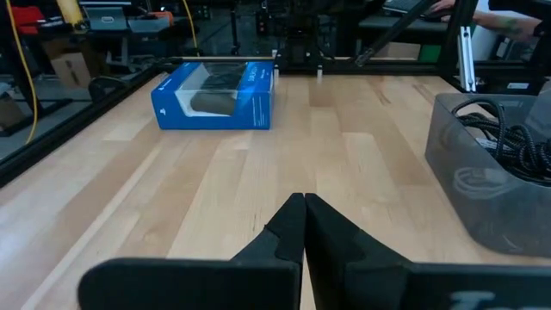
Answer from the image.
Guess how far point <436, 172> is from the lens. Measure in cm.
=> 35.6 cm
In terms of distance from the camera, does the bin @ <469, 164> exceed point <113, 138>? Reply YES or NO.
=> NO
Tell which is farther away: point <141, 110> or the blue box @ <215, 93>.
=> Point <141, 110>
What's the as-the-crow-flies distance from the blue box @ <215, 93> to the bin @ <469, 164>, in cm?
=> 34.5 cm
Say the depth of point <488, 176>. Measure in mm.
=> 249 mm
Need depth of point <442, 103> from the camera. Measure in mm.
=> 347 mm
